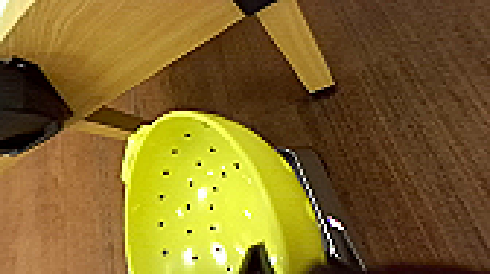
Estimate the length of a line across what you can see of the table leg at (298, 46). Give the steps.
True span ≈ 7.2 cm
Endpoints: (285, 53), (313, 39)
Apparent span = √((313 − 285)² + (53 − 39)²) = 31 px
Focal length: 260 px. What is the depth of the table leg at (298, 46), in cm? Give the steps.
Depth = focal length × true span / apparent span = 260 × 7.2 / 31 = 60.4 cm
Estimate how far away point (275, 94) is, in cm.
96.7
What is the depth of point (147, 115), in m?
1.372
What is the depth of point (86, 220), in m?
1.546
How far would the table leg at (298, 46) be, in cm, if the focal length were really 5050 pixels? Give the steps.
Depth = focal length × true span / apparent span = 5050 × 7.2 / 31 = 1172.9 cm
